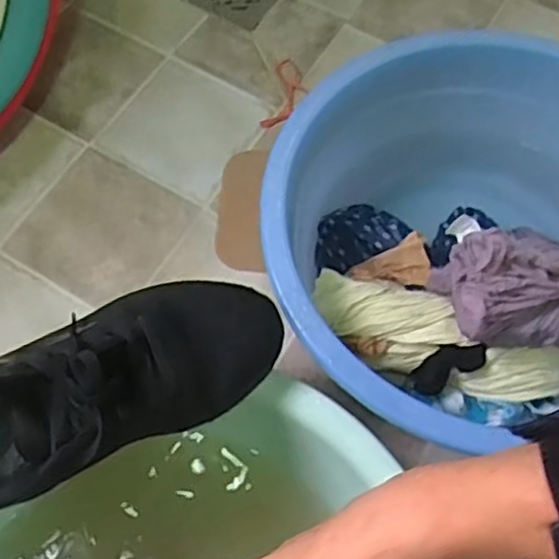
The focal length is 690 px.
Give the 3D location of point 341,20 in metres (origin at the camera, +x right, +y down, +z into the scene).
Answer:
(0.075, -0.311, 0.822)

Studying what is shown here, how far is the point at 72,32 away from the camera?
0.813 metres

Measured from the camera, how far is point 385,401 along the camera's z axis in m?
0.470

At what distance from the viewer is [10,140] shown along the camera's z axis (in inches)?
29.36

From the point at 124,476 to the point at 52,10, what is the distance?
0.483m

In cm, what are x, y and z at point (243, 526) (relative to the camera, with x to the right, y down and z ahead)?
(-2.8, 19.2, 53.5)

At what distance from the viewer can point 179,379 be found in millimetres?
443

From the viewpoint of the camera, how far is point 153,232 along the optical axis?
703 mm

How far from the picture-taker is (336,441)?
1.616ft

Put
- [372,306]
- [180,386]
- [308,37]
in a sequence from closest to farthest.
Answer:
[180,386], [372,306], [308,37]

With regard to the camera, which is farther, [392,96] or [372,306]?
[392,96]

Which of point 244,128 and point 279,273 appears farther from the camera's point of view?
point 244,128

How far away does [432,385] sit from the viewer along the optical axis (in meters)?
0.556

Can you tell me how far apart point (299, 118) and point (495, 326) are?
22.7 centimetres

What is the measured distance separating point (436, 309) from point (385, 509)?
27.5 centimetres

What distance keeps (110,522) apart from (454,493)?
1.133 ft

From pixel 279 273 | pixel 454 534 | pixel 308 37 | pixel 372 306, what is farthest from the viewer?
pixel 308 37

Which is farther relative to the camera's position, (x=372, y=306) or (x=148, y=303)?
(x=372, y=306)

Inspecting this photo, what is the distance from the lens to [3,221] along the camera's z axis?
70.0 centimetres

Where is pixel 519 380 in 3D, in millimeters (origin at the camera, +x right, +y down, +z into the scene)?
(187, 79, 543)

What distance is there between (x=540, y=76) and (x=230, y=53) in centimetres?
35.8

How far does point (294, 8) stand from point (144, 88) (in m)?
0.218

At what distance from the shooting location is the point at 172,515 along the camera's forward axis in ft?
1.801
